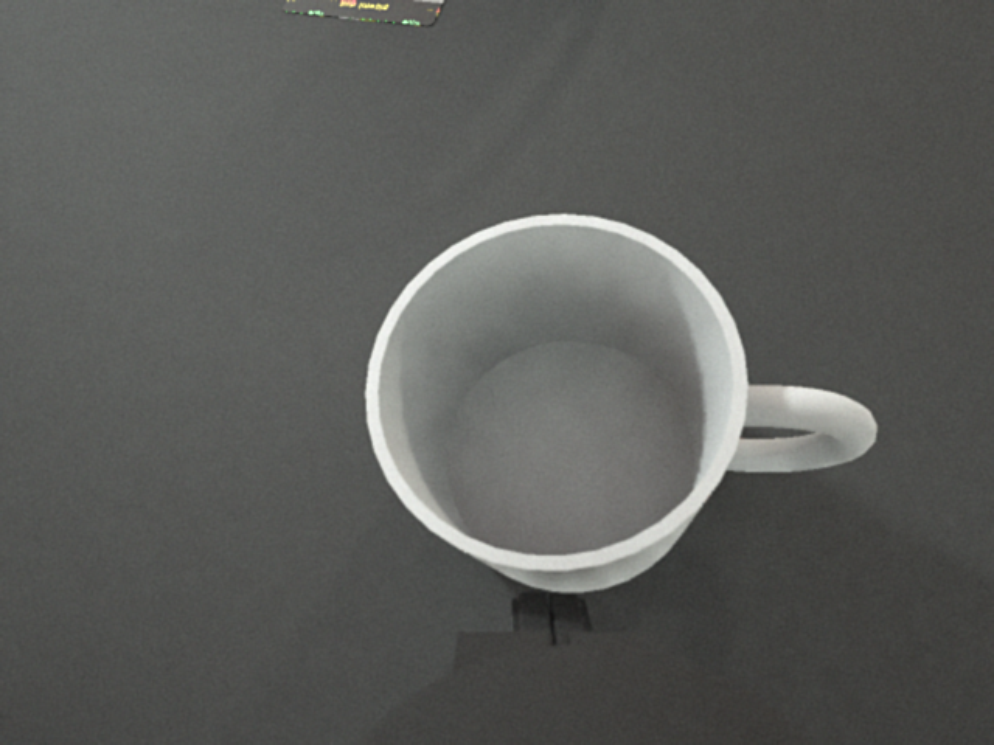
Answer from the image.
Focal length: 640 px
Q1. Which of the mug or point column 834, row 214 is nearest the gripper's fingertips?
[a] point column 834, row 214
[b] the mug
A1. b

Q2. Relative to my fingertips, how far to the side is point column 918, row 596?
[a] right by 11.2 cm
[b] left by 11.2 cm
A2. a

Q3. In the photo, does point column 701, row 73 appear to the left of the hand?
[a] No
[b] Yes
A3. a

